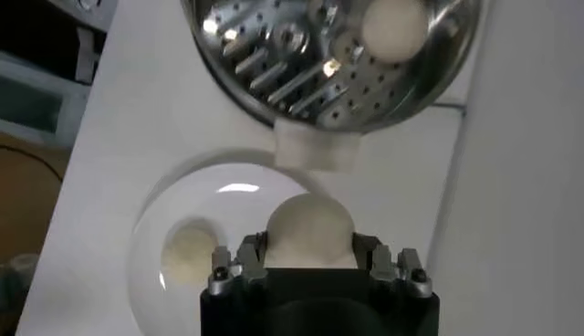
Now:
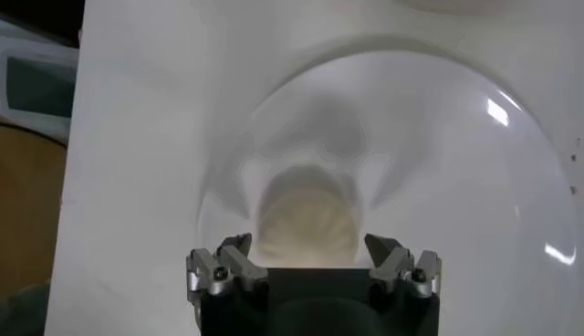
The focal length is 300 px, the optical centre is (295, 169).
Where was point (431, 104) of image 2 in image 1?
[269, 191]
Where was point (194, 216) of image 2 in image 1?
[129, 236]
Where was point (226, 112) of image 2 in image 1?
[157, 180]
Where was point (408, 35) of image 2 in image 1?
[266, 150]
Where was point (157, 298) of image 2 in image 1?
[100, 280]
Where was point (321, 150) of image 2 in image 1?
[206, 208]
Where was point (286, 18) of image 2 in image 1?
[198, 133]
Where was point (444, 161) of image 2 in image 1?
hidden
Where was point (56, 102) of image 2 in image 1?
[36, 118]
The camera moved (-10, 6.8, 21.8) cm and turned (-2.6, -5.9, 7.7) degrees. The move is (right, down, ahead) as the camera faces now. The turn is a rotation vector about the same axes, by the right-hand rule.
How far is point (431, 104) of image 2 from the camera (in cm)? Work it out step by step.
In image 1: (269, 191)
Lens distortion: small
Without the rotation = (269, 191) rotated by (2.6, 5.9, -7.7) degrees = (302, 179)
Shift in x = 302 - 431 = -129 px
Pixels from centre = 302 - 295 = 7 px
Depth = (focal length * move right - pixels from centre * move ahead) / shift = (300 * (-10) - 7 * 21.8) / (-129) = (-3000 - 152.6) / (-129) = -3152.6 / (-129) = 24.4 cm
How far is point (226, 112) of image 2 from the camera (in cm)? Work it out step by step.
In image 1: (157, 180)
Lens distortion: small
Without the rotation = (157, 180) rotated by (2.6, 5.9, -7.7) degrees = (195, 182)
Shift in y = 182 - 112 = 70 px
Pixels from centre = 182 - 169 = 13 px
Depth = (focal length * move down - pixels from centre * move ahead) / shift = (300 * 6.8 - 13 * 21.8) / 70 = (2040 - 283.4) / 70 = 1756.6 / 70 = 25.1 cm
